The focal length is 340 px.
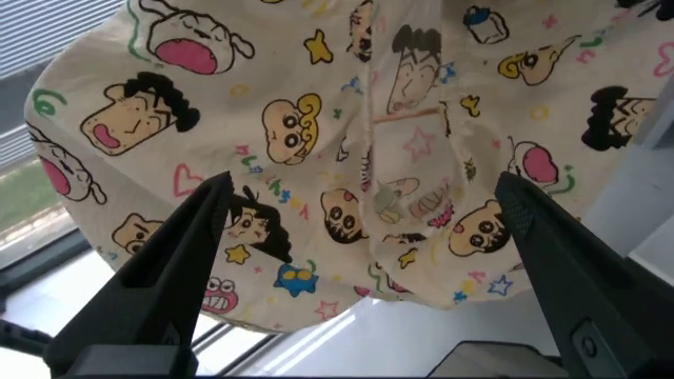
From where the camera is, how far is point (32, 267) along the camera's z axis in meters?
1.178

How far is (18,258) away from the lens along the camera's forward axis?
45.93 inches

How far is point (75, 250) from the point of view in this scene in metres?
1.218

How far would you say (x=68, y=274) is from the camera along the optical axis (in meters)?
1.196

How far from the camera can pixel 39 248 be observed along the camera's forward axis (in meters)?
1.194
